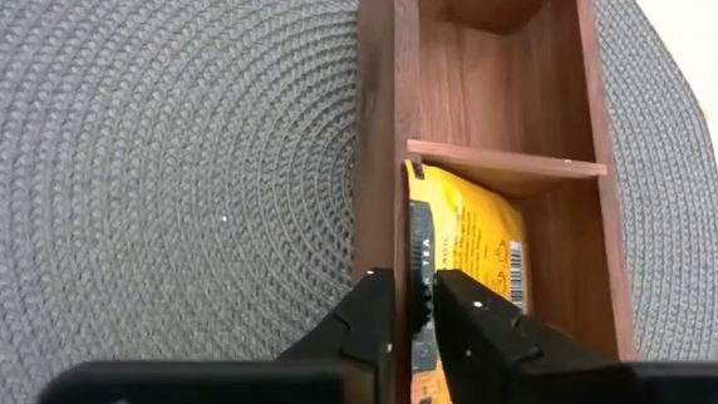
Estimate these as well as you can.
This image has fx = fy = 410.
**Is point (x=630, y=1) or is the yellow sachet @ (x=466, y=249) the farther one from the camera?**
point (x=630, y=1)

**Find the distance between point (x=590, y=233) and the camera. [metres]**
0.127

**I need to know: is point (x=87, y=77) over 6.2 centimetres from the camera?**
Yes

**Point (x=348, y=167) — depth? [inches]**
6.3

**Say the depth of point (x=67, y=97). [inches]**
5.6

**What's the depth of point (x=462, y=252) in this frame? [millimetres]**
116

